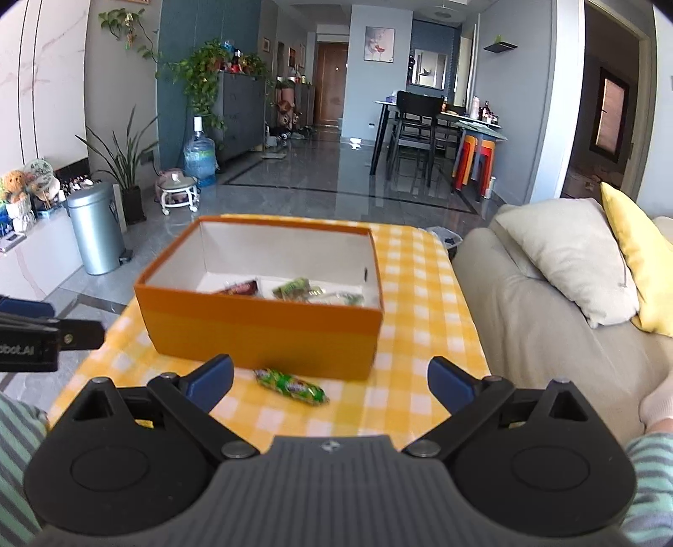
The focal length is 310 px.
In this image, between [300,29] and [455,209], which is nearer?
[455,209]

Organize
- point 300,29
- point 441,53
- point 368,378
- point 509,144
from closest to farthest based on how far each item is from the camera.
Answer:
1. point 368,378
2. point 509,144
3. point 441,53
4. point 300,29

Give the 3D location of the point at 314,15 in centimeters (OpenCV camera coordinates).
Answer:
(-30.1, -450.2, 388.8)

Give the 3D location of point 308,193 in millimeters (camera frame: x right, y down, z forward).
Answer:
(-170, -653, 2237)

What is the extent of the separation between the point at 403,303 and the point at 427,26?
5.248m

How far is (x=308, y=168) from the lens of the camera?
9.372ft

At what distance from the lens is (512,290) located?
63.0 centimetres

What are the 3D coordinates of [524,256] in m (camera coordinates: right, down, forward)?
(0.486, -0.068, 0.689)

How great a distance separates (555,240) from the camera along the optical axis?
582mm

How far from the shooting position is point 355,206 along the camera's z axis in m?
2.070

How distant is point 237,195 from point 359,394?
2056 millimetres

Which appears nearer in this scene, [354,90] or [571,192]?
[571,192]

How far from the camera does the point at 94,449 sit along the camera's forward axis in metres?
0.045

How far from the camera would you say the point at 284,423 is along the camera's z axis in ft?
1.028

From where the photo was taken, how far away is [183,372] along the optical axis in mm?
353

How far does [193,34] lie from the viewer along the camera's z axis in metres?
1.866

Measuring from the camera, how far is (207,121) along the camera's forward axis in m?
2.254

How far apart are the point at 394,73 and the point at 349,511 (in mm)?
4984

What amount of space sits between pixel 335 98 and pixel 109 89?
4412mm

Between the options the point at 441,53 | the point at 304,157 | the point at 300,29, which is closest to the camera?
the point at 304,157

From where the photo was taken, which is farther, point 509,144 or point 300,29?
point 300,29

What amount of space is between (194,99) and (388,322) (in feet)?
8.566

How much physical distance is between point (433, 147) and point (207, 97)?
6.680 feet
